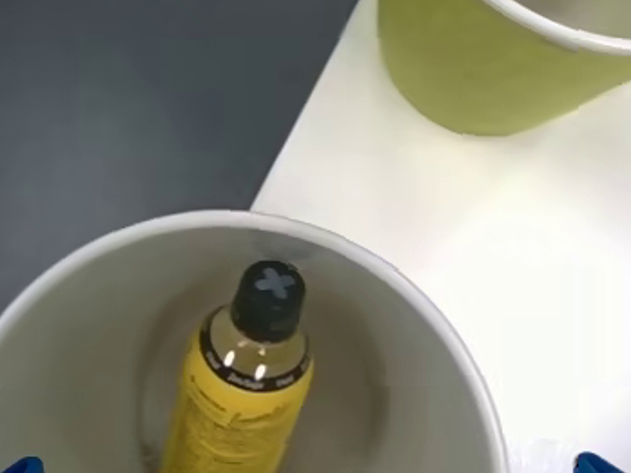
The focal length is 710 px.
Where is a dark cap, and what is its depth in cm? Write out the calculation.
Pixel: (263, 299)
Edges: (257, 341), (277, 262)
Size in the image = √((277 − 257)² + (341 − 262)²) = 81 px
Real size ≈ 3.6 cm
Depth = focal length × real size / size in the image = 710 × 3.6 / 81 = 31.6 cm
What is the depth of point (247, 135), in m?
1.255
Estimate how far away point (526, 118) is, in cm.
42.9
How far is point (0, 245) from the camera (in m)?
1.249
